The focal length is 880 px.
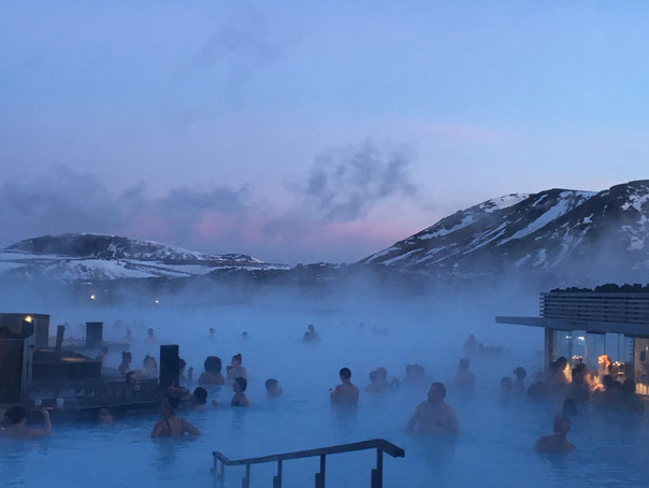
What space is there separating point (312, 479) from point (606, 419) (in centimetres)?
744

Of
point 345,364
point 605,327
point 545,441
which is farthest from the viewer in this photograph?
point 345,364

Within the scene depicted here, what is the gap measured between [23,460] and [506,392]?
11088mm

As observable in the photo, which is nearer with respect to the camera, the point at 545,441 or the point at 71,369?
the point at 545,441

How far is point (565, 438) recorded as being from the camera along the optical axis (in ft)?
46.7

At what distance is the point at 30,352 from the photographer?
53.7 feet

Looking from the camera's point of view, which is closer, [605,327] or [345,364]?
[605,327]

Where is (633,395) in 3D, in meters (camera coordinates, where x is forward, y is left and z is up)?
(18.13, -6.37, -3.11)

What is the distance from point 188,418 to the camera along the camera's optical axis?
17.5 m

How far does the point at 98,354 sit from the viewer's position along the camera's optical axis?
1112 inches

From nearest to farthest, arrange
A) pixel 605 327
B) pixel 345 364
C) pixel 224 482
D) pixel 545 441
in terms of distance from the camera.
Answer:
pixel 224 482
pixel 545 441
pixel 605 327
pixel 345 364

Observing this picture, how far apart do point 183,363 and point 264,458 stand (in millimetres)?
13631

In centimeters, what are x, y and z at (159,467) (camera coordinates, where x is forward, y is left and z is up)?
(1288, 236, -319)

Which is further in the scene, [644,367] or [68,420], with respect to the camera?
[644,367]

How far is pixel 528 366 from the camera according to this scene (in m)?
35.1

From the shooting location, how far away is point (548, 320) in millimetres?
21973

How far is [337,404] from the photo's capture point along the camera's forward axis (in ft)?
64.0

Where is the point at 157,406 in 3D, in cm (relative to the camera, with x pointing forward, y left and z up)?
(1765, 328, -320)

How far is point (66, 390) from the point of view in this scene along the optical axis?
61.3 feet

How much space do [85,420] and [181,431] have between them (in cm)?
206

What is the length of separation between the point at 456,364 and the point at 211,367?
17.5 m

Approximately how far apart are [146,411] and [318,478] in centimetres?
1112

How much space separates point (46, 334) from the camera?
26086mm
